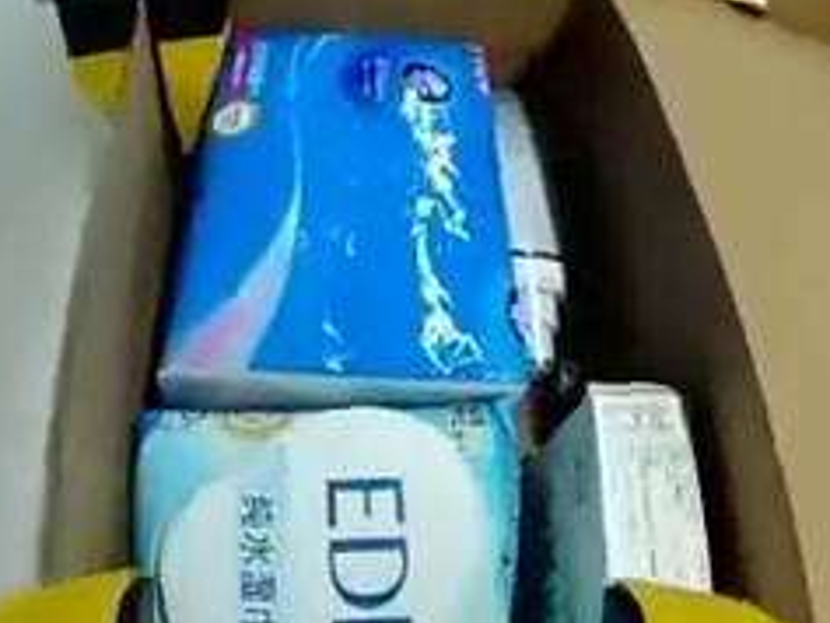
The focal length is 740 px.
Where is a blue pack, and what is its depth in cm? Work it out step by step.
Position in the image: (344, 267)
Opposite edges: (190, 220), (506, 220)
Size in pixels = 506 - 190 = 316 px
Physical size ≈ 9.2 cm
Distance from the camera = focal length · physical size / size in pixels = 740 · 9.2 / 316 = 21.5 cm
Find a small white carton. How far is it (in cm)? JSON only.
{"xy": [618, 477], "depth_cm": 16.3}
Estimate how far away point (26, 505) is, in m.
0.215
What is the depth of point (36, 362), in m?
0.244
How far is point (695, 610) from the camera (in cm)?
8.8
